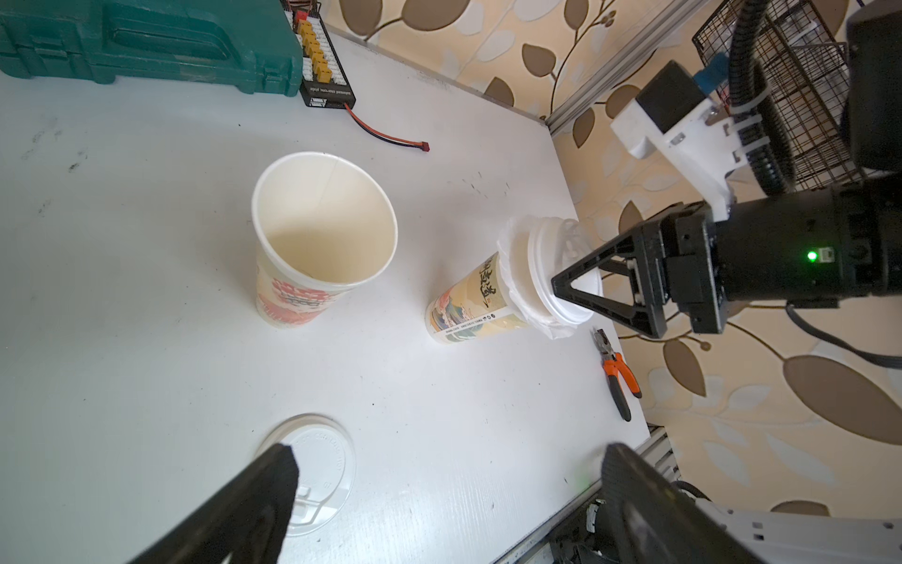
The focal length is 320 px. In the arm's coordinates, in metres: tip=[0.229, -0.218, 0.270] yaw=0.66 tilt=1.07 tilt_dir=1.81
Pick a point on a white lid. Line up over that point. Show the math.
White lid: pixel (317, 439)
Going straight down, the gripper lands at: (278, 452)
Gap right in the image ≈ 0.027 m
Gap up in the image ≈ 0.010 m
Image right, in the arm's axes = (cos(yaw), sin(yaw)) = (cos(0.66), sin(0.66)) = (0.790, 0.613)
Image up, in the arm's axes = (-sin(yaw), cos(yaw)) = (-0.613, 0.790)
Move = gap right × image right + gap up × image up = 0.027 × (0.790, 0.613) + 0.010 × (-0.613, 0.790) = (0.015, 0.024) m
New position = tip + move = (0.229, -0.218) + (0.015, 0.024) = (0.244, -0.194) m
Distance to move = √(0.015² + 0.024²) = 0.028 m
Lined up to begin with (within 0.02 m)? 0.028 ≥ 0.02, so no
